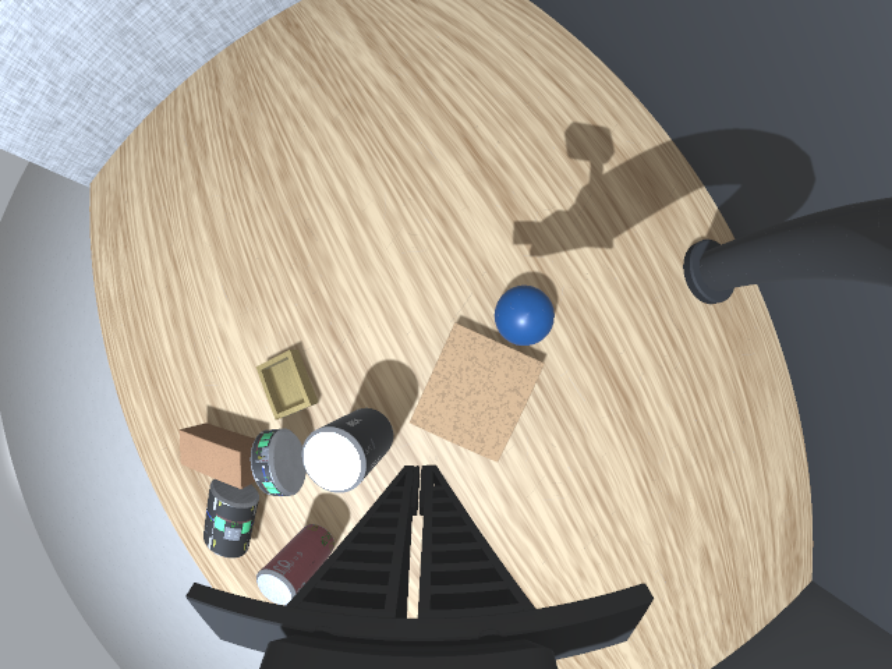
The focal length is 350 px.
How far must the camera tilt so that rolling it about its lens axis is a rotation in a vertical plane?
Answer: ~85°
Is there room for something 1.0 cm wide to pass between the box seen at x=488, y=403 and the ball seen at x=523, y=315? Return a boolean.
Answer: false
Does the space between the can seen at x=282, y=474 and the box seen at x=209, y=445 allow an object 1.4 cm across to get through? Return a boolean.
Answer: true
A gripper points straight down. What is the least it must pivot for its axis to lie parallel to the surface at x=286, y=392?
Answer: ~89°
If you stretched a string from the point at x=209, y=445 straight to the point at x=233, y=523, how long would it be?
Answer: ~11.1 cm
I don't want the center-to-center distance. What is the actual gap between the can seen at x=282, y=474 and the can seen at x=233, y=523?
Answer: ~5.2 cm
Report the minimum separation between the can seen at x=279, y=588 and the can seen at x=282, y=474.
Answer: ~6.3 cm
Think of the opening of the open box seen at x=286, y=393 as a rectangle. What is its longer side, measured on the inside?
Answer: ~6.1 cm
